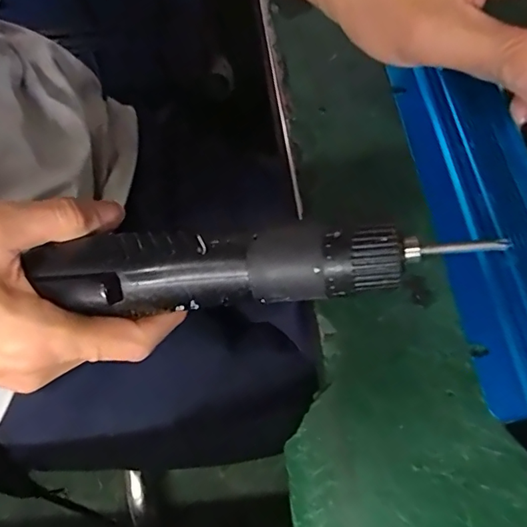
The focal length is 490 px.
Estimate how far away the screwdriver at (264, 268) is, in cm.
20.6
